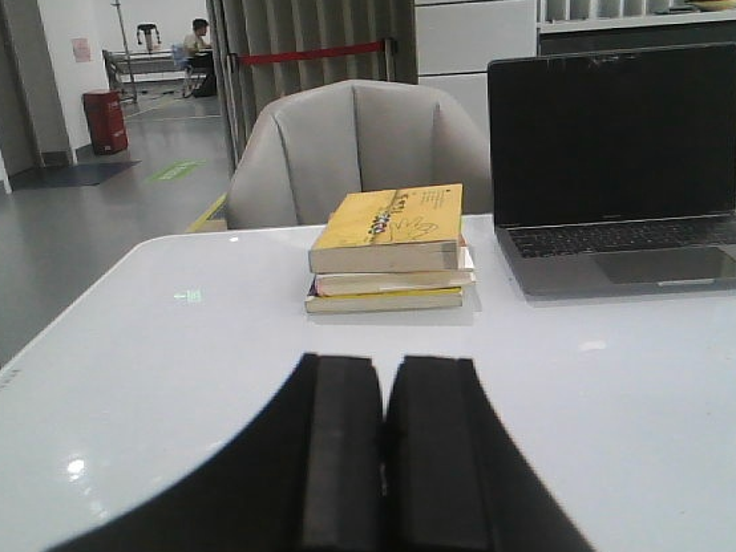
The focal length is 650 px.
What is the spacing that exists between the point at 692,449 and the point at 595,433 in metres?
0.057

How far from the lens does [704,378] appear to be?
1.562 feet

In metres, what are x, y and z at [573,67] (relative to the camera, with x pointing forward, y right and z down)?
(0.766, 0.245, -0.249)

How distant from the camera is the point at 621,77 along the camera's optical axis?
76.7 centimetres

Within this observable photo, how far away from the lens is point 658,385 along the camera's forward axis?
1.550 ft

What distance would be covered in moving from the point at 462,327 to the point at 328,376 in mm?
489

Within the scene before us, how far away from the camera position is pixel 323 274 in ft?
2.077

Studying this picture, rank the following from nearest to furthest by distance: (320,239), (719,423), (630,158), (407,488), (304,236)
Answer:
1. (407,488)
2. (719,423)
3. (320,239)
4. (630,158)
5. (304,236)

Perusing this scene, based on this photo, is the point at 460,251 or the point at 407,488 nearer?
the point at 407,488

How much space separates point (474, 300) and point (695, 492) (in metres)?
0.299

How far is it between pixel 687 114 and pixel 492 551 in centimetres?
82.6

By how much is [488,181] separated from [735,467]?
28.68 inches

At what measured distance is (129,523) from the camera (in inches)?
2.78

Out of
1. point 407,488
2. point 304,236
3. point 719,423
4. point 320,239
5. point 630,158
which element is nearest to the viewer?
point 407,488

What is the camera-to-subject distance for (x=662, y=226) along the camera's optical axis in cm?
76.6

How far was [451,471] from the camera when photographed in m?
0.084

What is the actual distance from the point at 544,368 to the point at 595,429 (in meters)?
0.084

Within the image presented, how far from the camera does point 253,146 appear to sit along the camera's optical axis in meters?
1.122

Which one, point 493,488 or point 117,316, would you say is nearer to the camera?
point 493,488

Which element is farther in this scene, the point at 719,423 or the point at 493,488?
the point at 719,423

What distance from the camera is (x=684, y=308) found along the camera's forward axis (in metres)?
0.583

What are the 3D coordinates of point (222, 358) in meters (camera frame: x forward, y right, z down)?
(0.570, -0.125, 0.071)

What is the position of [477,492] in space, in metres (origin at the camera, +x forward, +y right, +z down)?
(0.080, 0.013, 0.026)
